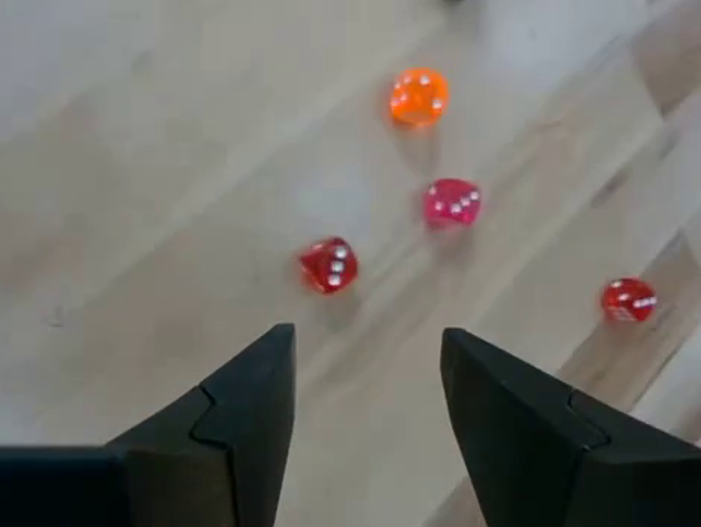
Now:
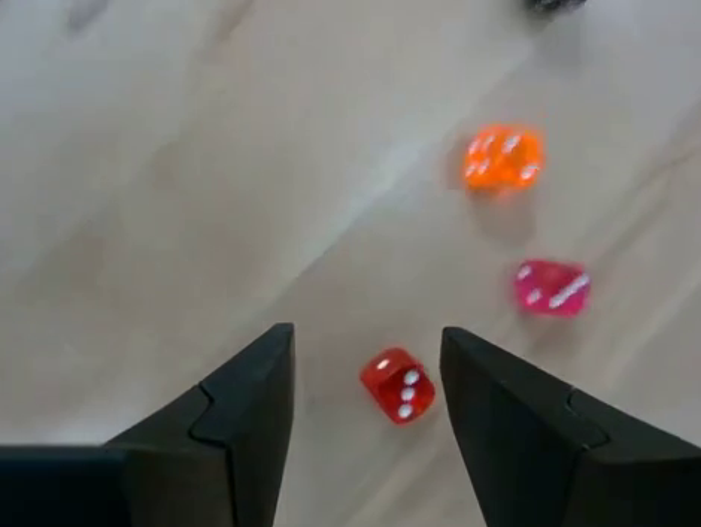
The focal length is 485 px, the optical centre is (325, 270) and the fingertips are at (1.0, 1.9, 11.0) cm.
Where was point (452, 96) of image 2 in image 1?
[382, 45]
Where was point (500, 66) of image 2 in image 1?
[418, 31]
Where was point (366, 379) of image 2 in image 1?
[300, 256]
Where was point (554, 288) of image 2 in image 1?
[454, 200]
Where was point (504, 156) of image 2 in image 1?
[420, 90]
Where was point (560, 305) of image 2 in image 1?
[458, 212]
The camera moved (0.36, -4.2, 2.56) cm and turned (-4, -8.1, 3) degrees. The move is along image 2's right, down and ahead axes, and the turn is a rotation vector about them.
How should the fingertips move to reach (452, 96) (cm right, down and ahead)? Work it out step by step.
Match in image 1: (382, 45)
Lens distortion: small
Without the rotation = (382, 45) rotated by (4, 8.1, -3) degrees = (443, -9)
Disparity in y = -9 − 96 = -105 px
Pixels from centre = -9 − 270 = -279 px
Depth = (focal length × move down − pixels from centre × move ahead) / disparity = (485 × (-4.2) − (-279) × 2.56) / (-105) = (-2037 − (-714.24)) / (-105) = -1322.76 / (-105) = 12.6 cm
Right of the camera = (x − centre x) × depth / focal length = (452 − 325) × 12.6 / 485 = 3.3 cm
Down from the camera = (y − centre y) × depth / focal length = (96 − 270) × 12.6 / 485 = -4.5 cm
From the fingertips = (right, down, depth) − fingertips = (3.3, -4.5, 12.6) − (1.0, 1.9, 11.0) = (2.3, -6.4, 1.6) cm
Between the fingers? no
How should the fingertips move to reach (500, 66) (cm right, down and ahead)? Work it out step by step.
Match in image 1: (418, 31)
Lens distortion: small
Without the rotation = (418, 31) rotated by (4, 8.1, -3) degrees = (482, -30)
Disparity in y = -30 − 66 = -96 px
Pixels from centre = -30 − 270 = -300 px
Depth = (focal length × move down − pixels from centre × move ahead) / disparity = (485 × (-4.2) − (-300) × 2.56) / (-96) = (-2037 − (-768)) / (-96) = -1269 / (-96) = 13.2 cm
Right of the camera = (x − centre x) × depth / focal length = (500 − 325) × 13.2 / 485 = 4.8 cm
Down from the camera = (y − centre y) × depth / focal length = (66 − 270) × 13.2 / 485 = -5.6 cm
From the fingertips = (right, down, depth) − fingertips = (4.8, -5.6, 13.2) − (1.0, 1.9, 11.0) = (3.8, -7.5, 2.2) cm
Between the fingers? no
